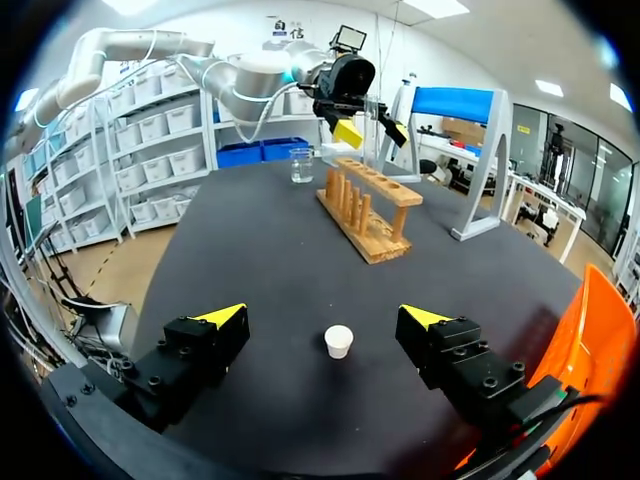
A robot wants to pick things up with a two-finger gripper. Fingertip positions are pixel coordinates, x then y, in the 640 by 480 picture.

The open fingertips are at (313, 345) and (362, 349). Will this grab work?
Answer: Yes

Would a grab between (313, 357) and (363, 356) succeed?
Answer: Yes

